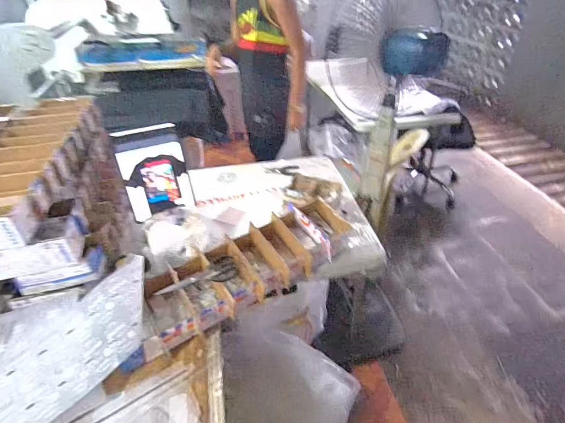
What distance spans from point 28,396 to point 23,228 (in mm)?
307

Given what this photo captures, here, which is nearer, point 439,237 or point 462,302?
point 462,302

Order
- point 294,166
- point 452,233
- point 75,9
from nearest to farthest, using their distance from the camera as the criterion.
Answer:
point 294,166
point 75,9
point 452,233

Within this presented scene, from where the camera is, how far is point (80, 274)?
0.85 m

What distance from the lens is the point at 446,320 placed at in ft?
5.89

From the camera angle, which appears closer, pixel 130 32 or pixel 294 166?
pixel 294 166

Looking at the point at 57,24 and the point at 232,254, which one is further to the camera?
the point at 57,24

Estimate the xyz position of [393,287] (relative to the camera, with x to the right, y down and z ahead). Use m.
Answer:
(0.655, 0.437, 2.010)

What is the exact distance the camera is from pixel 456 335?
1.74m

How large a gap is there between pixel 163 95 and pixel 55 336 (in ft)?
5.35

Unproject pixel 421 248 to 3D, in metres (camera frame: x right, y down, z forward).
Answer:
(0.883, 0.227, 2.151)

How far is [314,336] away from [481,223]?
1600 millimetres

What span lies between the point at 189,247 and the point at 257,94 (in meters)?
1.04

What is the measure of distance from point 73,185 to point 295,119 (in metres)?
1.14

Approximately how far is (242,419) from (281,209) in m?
0.72

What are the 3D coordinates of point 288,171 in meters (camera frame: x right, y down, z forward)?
(0.026, -0.170, 1.418)

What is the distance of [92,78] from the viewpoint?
2184mm

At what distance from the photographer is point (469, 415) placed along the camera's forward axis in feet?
4.68

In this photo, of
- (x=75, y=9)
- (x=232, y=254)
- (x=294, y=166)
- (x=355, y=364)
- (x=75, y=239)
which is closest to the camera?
(x=75, y=239)

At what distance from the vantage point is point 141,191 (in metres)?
0.99

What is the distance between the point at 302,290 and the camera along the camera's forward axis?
1.41 metres

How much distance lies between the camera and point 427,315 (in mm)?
1846

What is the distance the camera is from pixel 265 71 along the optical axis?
1.67 m
